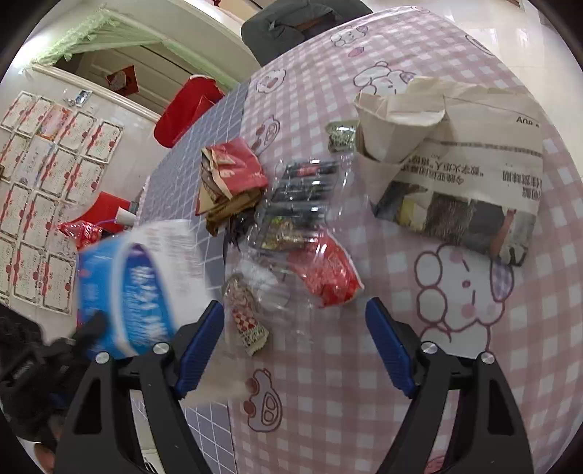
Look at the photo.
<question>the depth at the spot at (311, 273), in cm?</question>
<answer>Approximately 15.3 centimetres</answer>
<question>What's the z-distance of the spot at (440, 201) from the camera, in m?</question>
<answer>Approximately 0.112 metres</answer>
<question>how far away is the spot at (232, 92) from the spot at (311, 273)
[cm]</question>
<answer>Approximately 48.3 centimetres</answer>
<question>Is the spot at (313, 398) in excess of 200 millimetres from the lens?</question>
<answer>No</answer>
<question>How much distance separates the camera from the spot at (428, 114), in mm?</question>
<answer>Approximately 114 millimetres</answer>
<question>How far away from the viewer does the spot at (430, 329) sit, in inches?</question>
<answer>Approximately 4.1 inches</answer>
